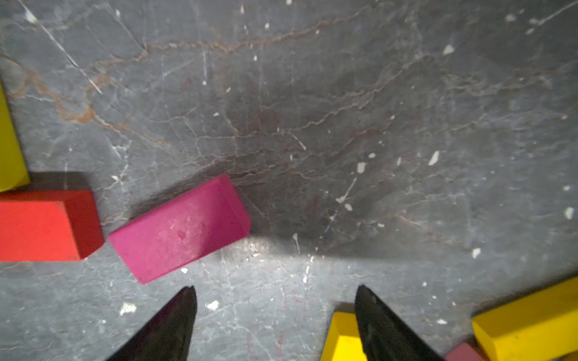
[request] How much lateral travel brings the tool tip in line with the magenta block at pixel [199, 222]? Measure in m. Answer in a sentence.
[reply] Lining my fingers up with the magenta block at pixel [199, 222] takes a sideways move of 0.037 metres to the left.
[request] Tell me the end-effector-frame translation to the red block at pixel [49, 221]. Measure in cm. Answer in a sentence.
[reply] Measured from the fingertips in the end effector's frame, the red block at pixel [49, 221] lies 10.3 centimetres to the left, 3.3 centimetres up and 0.9 centimetres forward.
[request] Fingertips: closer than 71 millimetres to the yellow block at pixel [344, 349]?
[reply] yes
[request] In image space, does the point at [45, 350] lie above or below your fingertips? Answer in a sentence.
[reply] The point at [45, 350] appears below the fingertips in the image.
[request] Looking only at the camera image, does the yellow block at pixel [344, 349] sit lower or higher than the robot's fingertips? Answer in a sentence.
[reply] In the camera image, the yellow block at pixel [344, 349] appears lower than the robot's fingertips.
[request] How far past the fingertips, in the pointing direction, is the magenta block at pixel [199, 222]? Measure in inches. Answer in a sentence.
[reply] The approach depth from the fingertips to the magenta block at pixel [199, 222] is about 0.4 inches.
